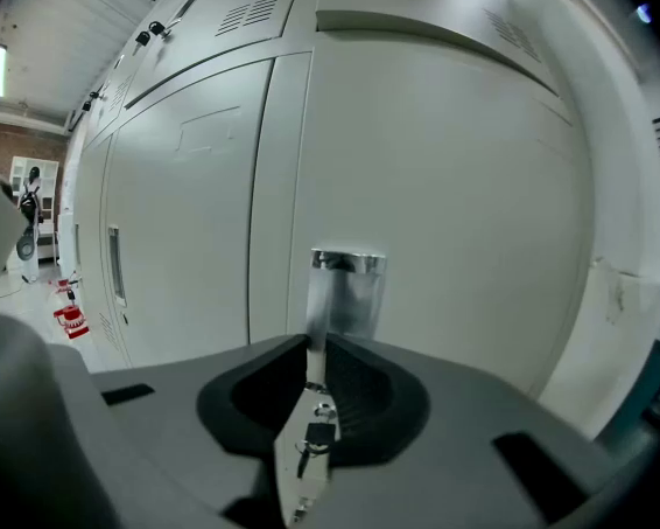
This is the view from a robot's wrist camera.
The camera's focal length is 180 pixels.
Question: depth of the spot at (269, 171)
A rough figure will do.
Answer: 98 millimeters

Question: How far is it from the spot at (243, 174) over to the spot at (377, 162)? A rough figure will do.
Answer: 86 millimeters

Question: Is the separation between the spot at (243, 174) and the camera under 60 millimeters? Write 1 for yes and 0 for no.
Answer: 0

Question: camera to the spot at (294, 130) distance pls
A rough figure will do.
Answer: 91 millimeters

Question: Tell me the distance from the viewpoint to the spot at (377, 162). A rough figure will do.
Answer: 91 millimeters

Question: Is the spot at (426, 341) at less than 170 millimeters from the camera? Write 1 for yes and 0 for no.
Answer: 1

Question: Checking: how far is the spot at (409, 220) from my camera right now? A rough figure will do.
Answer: 96 millimeters

